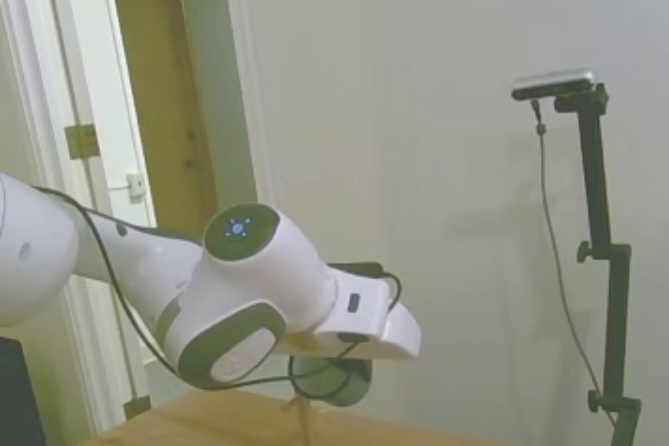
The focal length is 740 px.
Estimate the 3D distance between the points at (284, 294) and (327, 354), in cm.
18.3
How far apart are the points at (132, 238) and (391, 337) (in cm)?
27.7
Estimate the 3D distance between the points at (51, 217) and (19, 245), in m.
0.043
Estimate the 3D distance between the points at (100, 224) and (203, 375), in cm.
16.6
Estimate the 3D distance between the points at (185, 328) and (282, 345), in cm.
19.6
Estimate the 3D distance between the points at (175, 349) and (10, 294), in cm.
19.2
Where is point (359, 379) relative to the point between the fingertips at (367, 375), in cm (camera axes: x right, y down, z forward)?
-1.0, 0.3, -1.4
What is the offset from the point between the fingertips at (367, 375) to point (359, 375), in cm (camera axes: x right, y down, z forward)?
-1.1, -0.3, -2.7
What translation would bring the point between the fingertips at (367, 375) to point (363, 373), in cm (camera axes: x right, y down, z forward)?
-0.7, -0.6, -3.5
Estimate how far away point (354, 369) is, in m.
0.898
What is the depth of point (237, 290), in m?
0.663
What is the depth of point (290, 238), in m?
0.666
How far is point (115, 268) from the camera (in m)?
0.712
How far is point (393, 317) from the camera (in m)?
0.771
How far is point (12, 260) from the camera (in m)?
0.502
